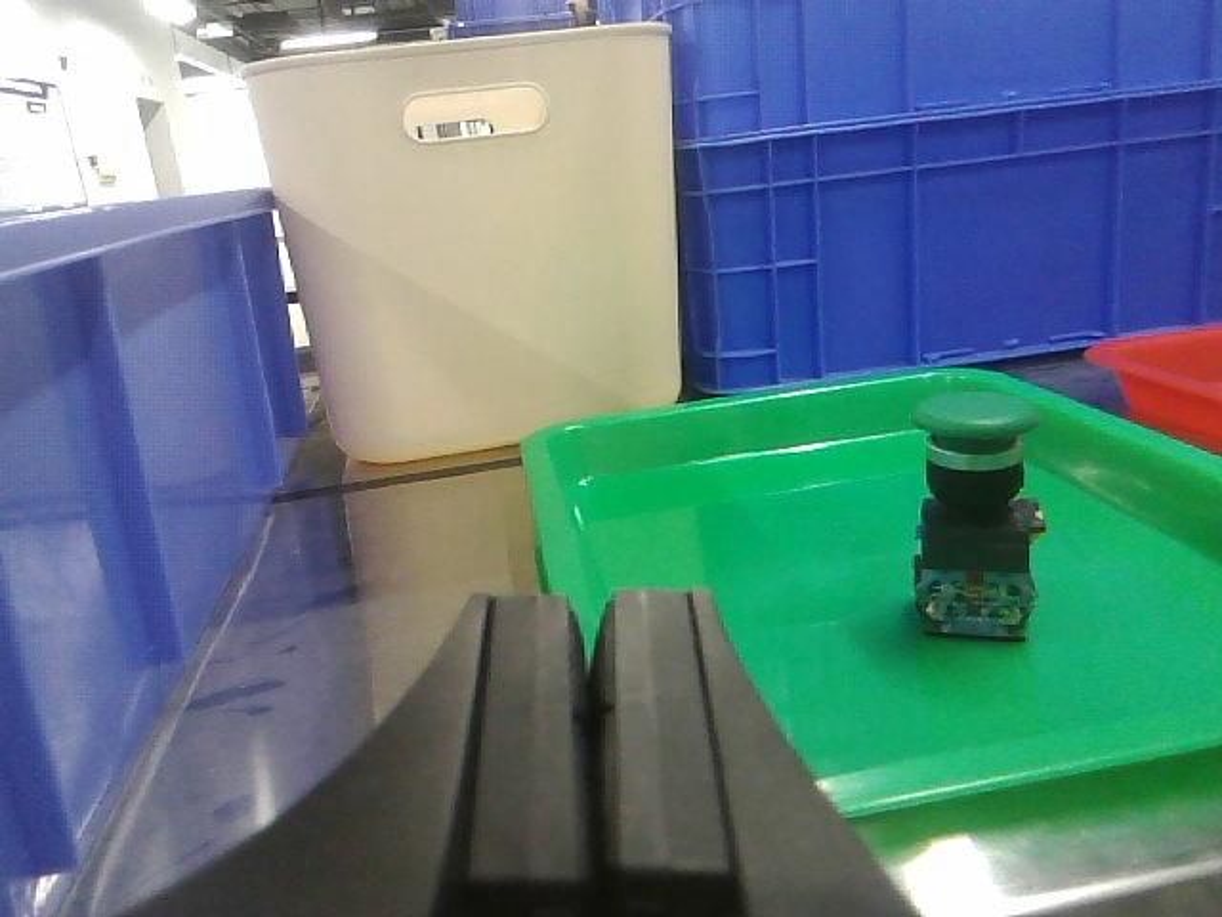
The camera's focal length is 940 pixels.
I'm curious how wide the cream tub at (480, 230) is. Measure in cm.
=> about 22.2 centimeters
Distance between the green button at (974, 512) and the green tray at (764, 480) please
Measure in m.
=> about 0.175 meters
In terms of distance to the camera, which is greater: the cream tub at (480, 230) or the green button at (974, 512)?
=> the cream tub
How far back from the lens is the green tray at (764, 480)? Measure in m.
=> about 0.472 meters
